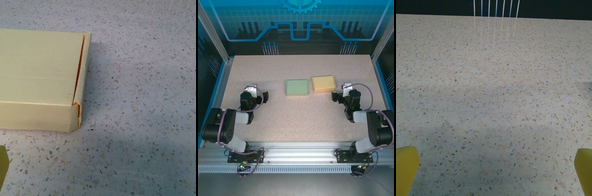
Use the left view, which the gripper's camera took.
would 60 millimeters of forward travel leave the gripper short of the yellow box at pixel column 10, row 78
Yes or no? Yes
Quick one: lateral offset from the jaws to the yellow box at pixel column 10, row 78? About 0.080 meters to the left, I think.
